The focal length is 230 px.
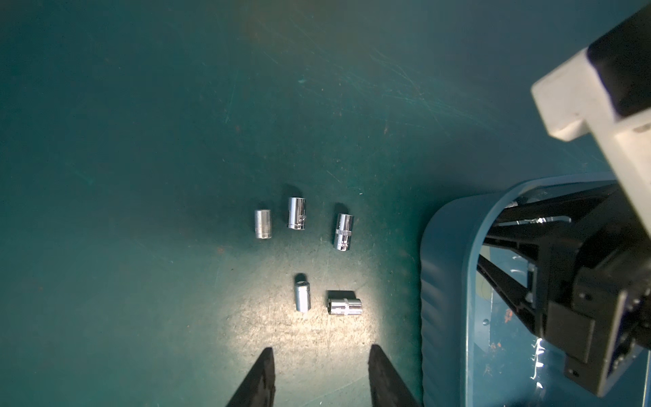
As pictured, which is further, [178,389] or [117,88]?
[178,389]

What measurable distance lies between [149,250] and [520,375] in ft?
1.144

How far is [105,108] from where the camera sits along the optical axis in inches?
5.41

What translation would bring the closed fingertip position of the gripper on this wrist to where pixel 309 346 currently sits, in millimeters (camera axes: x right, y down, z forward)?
(-10, 49, 84)

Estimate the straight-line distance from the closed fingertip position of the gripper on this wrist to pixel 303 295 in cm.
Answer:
7.3

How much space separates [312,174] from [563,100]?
0.129 meters

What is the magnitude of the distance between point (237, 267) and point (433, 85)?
197mm

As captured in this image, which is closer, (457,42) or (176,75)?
(176,75)

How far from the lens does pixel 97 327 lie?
0.488ft

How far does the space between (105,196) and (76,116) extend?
4.6cm

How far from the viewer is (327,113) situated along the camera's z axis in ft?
0.538

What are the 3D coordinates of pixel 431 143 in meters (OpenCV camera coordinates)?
(0.087, -0.051, 0.183)

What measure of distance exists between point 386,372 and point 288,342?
0.120 meters

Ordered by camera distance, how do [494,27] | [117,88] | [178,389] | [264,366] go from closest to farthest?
[264,366] → [117,88] → [178,389] → [494,27]

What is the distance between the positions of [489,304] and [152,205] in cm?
28.5

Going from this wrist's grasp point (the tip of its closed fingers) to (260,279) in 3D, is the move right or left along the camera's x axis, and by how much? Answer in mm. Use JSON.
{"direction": "left", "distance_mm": 46}

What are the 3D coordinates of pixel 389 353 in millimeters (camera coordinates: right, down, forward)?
(57, 114, 195)

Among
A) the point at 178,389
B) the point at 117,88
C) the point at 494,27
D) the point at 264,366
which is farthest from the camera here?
the point at 494,27

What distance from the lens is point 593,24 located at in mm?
203

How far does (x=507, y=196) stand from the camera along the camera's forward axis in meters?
0.128

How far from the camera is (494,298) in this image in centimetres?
21.1

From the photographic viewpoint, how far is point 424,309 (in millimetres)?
186

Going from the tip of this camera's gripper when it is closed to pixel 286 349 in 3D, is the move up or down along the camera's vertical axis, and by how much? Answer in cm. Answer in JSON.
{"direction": "down", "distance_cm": 5.0}

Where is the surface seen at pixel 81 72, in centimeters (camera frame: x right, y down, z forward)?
(-14.2, -7.6, 13.3)

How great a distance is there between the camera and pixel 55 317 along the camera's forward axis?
0.143 m

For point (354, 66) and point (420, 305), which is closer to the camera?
point (354, 66)

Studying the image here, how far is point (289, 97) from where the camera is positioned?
0.158 m
